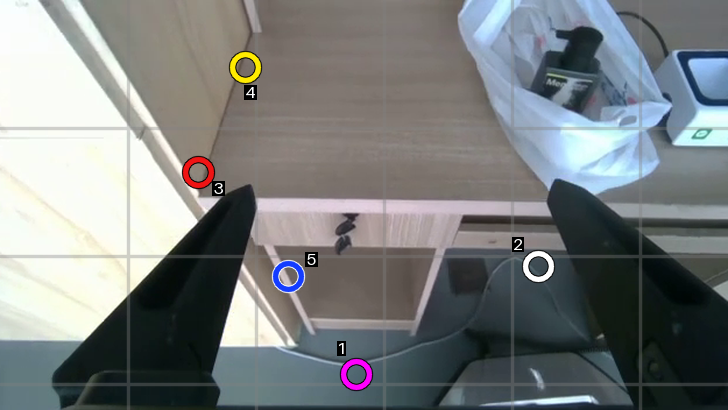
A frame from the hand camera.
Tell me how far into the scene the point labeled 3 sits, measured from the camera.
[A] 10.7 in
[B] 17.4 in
B
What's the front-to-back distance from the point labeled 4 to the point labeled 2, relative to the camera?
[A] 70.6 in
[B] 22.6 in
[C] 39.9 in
B
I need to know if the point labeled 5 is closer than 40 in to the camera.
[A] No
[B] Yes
B
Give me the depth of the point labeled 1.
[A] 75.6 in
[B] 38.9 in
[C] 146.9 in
B
